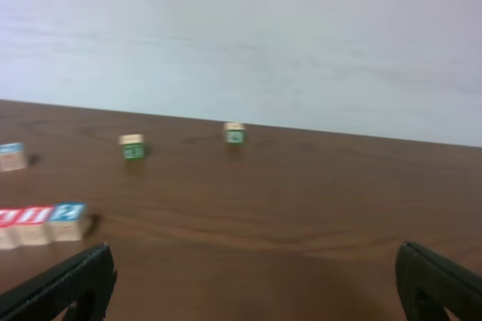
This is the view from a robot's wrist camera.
Is the soccer-ball block at x=69, y=223 found on the right side of the jaws from the camera's view? Reply YES or NO. NO
Checking alignment with the cube at x=130, y=141: does the arm go left or right? Looks like left.
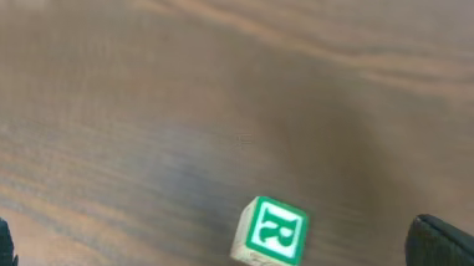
Is the block at x=274, y=224 found on the right side of the jaws from the camera's view? Reply YES or NO. YES
